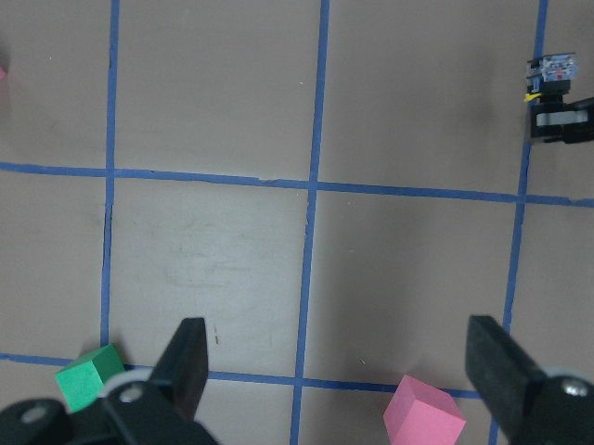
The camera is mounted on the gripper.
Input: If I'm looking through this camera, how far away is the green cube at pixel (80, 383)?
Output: The range from the camera to the green cube at pixel (80, 383) is 48.6 cm.
